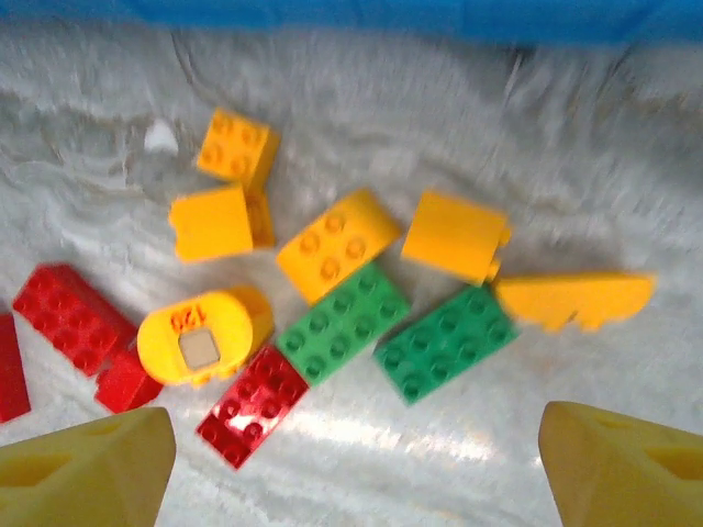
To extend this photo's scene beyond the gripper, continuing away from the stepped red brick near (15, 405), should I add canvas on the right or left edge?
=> Right
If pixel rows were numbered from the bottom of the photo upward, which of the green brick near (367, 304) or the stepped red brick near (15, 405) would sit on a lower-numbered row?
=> The stepped red brick
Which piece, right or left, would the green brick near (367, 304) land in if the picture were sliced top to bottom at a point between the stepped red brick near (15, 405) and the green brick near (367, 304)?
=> Right
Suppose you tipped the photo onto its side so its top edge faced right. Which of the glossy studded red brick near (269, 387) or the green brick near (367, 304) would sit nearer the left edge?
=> The glossy studded red brick
